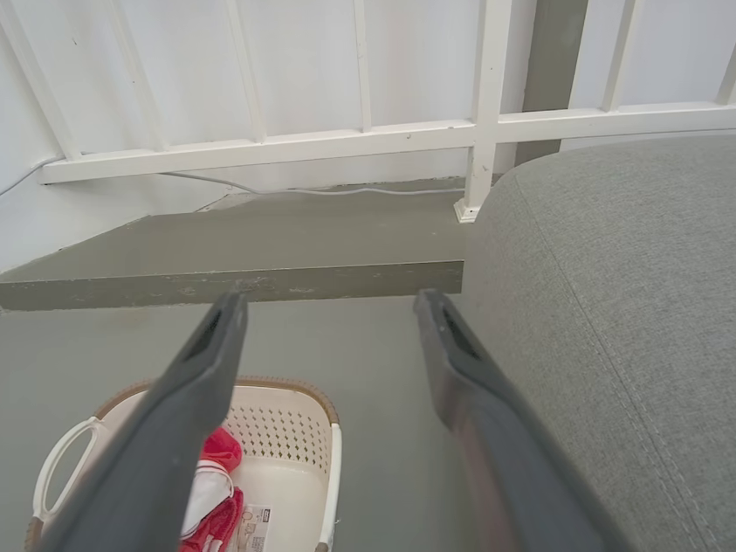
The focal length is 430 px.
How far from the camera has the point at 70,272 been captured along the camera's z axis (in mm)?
815

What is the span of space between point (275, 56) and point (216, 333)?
3.195 feet

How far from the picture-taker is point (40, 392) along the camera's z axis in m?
0.664

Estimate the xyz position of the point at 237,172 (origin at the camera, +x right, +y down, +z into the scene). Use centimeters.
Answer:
(-32.3, -26.0, 103.5)

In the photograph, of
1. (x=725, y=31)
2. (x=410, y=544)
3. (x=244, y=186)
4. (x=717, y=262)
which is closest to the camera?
(x=717, y=262)

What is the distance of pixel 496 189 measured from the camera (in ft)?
1.644

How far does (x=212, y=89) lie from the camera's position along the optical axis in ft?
3.070

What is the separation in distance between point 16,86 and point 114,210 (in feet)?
1.026

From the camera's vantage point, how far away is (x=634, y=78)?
80.8 centimetres

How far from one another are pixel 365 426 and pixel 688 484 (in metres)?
0.433

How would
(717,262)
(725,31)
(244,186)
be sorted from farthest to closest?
(244,186), (725,31), (717,262)

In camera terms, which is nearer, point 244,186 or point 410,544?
point 410,544

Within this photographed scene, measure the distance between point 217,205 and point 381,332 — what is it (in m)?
0.551

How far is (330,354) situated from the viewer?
0.708 meters

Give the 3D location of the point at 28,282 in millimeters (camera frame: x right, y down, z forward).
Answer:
(-696, 14, 794)

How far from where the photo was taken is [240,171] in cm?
103.2

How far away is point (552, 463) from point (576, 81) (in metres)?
1.026

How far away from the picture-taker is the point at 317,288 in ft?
2.625

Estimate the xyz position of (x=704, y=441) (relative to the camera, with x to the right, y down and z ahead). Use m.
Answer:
(0.158, 0.078, 0.215)

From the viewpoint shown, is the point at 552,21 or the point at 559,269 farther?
the point at 552,21

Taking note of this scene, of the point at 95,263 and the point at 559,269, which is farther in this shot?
the point at 95,263

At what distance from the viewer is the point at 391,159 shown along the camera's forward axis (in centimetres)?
102.7

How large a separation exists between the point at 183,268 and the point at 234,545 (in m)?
0.503
